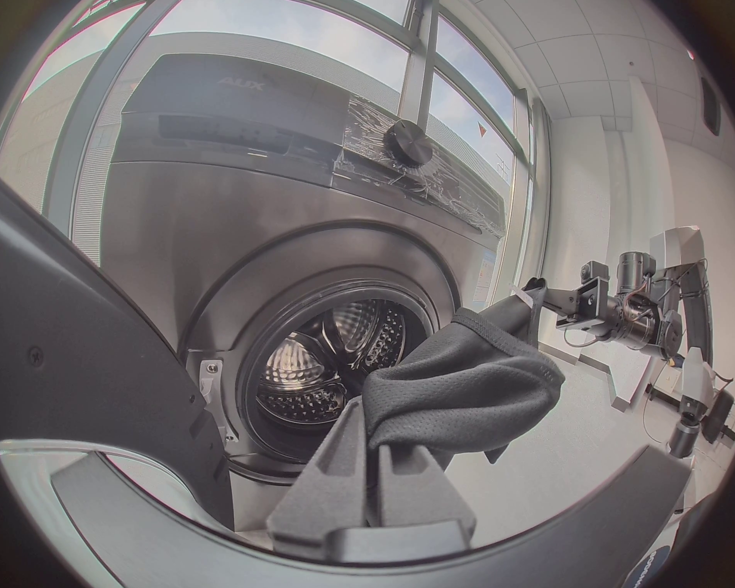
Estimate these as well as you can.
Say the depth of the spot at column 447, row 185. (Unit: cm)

24.9 centimeters.

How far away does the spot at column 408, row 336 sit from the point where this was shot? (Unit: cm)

38.0 centimeters.

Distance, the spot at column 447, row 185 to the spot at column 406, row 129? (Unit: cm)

9.8 centimeters.

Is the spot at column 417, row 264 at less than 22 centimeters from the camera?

Nope.

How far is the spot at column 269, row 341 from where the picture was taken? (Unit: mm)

194 millimeters.

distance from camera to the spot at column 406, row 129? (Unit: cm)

18.8 centimeters.

